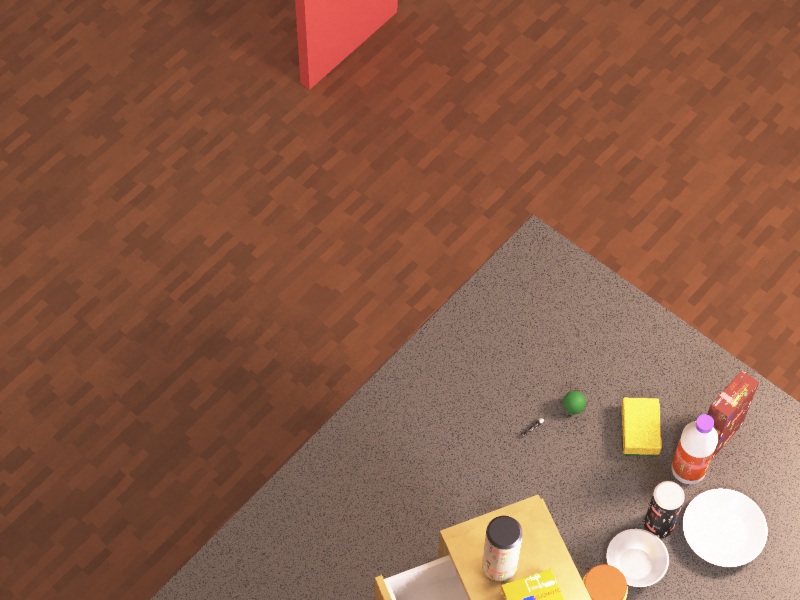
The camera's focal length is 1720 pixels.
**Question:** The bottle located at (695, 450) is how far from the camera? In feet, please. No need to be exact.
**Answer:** 10 ft

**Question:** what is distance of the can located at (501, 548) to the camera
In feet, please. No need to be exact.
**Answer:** 8 ft

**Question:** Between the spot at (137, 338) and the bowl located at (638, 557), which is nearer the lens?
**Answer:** The bowl located at (638, 557)

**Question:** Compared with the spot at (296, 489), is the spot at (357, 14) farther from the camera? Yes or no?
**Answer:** Yes

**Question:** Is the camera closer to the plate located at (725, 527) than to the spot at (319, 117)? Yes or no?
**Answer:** Yes

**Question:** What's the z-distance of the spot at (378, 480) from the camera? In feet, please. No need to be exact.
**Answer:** 10 ft

